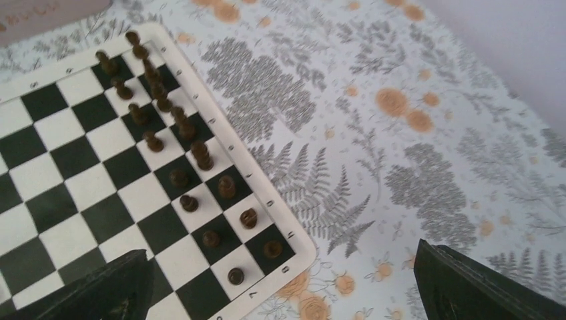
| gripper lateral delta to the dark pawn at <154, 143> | left by 13.9 centimetres |
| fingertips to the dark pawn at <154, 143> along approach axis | 19.5 centimetres |
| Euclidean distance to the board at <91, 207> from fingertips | 25.9 centimetres |
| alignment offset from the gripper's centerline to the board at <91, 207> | left by 19.2 centimetres; down by 8.5 centimetres |
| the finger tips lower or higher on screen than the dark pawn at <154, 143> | lower |
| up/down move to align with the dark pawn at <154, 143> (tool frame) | down by 3.5 centimetres |
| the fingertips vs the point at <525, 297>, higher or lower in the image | higher |
